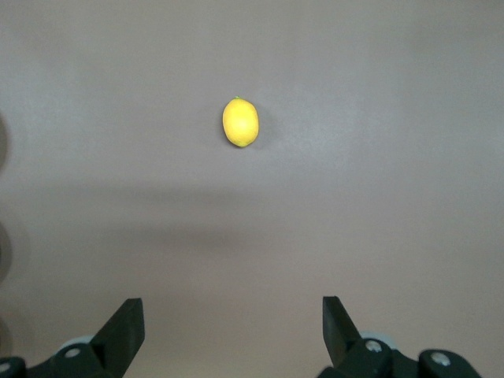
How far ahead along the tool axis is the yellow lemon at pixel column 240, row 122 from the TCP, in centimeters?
38.1 centimeters
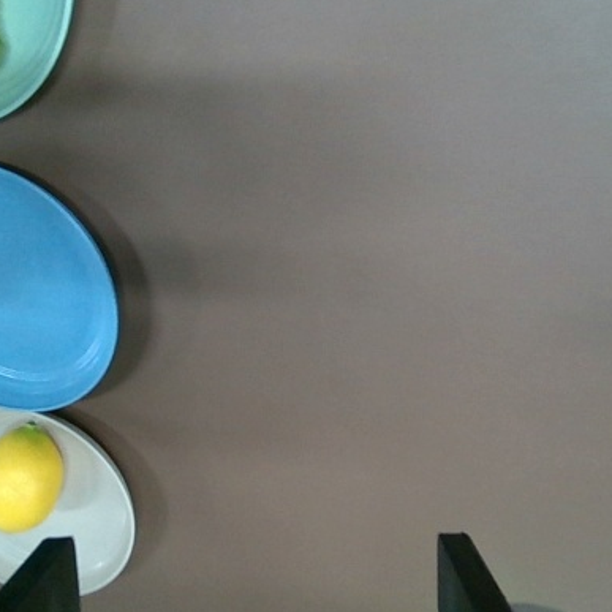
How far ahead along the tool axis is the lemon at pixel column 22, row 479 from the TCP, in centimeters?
31.0 centimeters
